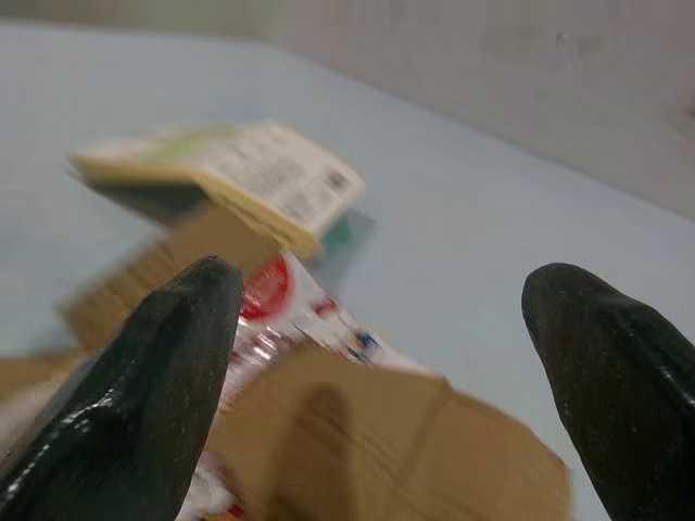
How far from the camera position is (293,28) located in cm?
87.7

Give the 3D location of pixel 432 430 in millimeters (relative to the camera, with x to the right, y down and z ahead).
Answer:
(30, 61, 157)

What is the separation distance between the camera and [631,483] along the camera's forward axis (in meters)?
0.067

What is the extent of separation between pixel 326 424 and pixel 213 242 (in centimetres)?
7.9

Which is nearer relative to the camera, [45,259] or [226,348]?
[226,348]

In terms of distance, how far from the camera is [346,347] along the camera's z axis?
0.175m

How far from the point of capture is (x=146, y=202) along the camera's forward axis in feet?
0.833

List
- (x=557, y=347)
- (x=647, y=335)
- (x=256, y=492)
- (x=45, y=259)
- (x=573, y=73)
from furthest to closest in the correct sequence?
(x=573, y=73)
(x=45, y=259)
(x=256, y=492)
(x=557, y=347)
(x=647, y=335)

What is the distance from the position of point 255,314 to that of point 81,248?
10.5cm

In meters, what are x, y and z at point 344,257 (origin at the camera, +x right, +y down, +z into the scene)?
(-0.002, 0.000, 0.271)

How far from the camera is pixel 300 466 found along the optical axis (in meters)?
0.130

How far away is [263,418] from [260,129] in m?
0.212

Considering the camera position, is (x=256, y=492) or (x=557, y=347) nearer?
(x=557, y=347)

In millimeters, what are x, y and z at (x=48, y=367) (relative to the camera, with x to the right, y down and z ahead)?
(-102, 37, 149)

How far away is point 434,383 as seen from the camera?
0.567 feet

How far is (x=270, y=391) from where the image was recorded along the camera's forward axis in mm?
146

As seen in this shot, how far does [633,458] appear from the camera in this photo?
0.066 meters

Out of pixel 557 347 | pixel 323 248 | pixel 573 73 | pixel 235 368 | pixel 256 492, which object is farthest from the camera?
pixel 573 73

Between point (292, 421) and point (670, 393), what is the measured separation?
0.107 meters

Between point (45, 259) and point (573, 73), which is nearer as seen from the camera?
point (45, 259)

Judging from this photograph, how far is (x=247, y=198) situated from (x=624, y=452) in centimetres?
19.3

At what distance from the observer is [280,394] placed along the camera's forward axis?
14.7 centimetres

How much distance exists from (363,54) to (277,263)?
78.0 centimetres
